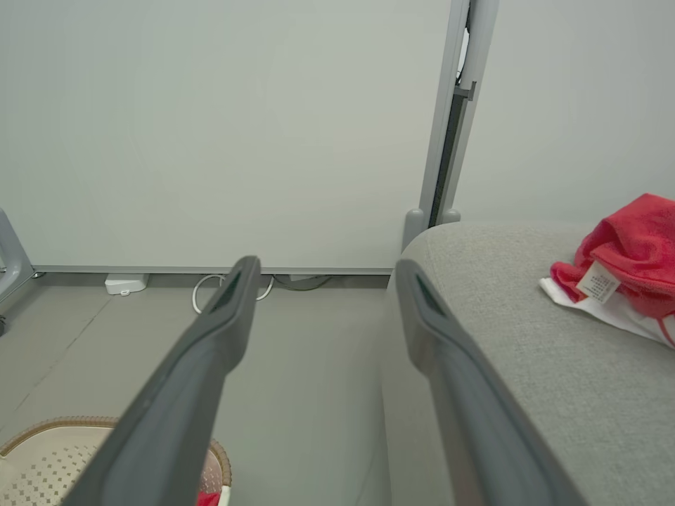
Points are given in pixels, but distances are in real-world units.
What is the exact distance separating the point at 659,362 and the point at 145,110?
31.22 inches

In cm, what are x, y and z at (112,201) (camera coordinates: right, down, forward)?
(-48.9, -11.3, 72.5)

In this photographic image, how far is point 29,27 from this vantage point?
1.787 ft

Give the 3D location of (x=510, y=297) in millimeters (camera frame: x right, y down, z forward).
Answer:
(165, 43, 328)

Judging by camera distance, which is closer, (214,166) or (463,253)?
(463,253)

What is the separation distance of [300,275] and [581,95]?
68.3cm

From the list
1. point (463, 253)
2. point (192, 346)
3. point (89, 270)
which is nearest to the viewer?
point (192, 346)

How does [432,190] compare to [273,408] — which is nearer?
[273,408]

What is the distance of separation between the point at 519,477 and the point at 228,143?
70.7cm

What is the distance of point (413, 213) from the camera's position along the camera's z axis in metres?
0.755

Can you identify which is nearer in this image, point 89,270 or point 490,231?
point 490,231

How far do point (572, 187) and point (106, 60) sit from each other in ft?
3.108

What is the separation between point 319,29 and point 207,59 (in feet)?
0.663

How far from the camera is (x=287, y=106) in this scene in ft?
2.074

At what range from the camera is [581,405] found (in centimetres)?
23.0

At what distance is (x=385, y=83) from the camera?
61.6 cm

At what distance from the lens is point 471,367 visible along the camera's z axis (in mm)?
70

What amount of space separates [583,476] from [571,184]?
0.693 m

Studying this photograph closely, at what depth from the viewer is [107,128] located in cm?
64.4

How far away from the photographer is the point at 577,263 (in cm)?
32.7

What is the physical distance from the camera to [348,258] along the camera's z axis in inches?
32.38

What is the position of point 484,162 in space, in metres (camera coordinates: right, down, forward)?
(0.298, -0.185, 0.700)

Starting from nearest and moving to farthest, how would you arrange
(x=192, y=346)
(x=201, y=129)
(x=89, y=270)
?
1. (x=192, y=346)
2. (x=201, y=129)
3. (x=89, y=270)
